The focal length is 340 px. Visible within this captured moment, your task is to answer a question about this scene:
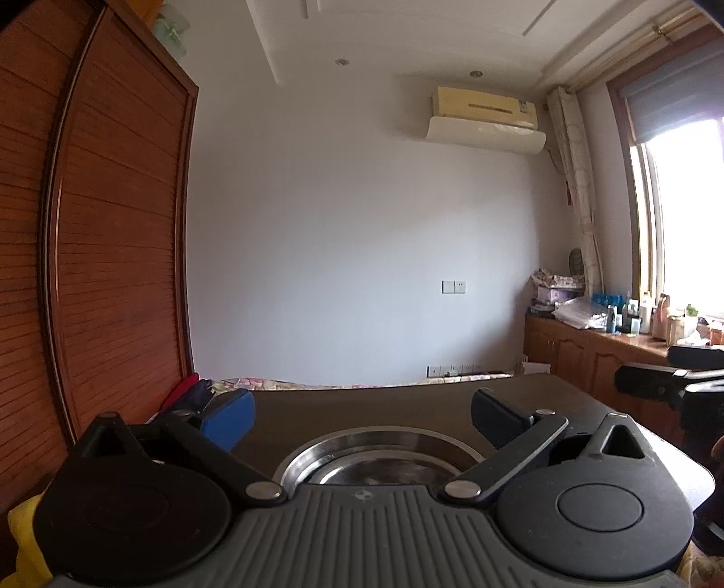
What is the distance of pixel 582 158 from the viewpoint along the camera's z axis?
5.658ft

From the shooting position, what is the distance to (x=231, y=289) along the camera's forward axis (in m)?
2.111

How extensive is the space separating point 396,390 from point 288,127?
6.754 ft

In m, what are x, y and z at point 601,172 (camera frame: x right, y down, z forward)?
(1.549, -0.929, 1.663)

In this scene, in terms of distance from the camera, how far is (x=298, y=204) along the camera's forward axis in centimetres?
206.3

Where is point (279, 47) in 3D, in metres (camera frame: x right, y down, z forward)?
(-0.529, -1.653, 1.549)

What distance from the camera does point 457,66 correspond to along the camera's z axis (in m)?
1.771

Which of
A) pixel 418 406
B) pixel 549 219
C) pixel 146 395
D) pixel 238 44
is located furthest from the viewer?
pixel 549 219

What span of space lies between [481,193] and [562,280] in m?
0.802

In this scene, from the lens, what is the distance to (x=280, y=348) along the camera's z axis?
7.156 ft

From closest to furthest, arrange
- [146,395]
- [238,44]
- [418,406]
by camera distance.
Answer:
[418,406], [146,395], [238,44]

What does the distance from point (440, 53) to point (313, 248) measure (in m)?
1.569

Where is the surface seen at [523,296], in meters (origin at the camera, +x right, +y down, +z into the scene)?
(1.127, -0.122, 2.223)

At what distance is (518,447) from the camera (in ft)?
0.245

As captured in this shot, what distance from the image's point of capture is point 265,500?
0.056 meters

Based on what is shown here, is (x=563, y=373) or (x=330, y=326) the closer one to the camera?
(x=563, y=373)

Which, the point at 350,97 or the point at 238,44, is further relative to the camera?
the point at 350,97

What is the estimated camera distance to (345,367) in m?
2.223

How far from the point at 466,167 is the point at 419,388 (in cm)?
197.0

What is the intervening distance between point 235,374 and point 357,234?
1.254m

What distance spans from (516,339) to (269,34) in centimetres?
260.8

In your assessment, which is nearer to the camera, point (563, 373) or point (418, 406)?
point (418, 406)

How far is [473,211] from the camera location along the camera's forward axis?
2126mm
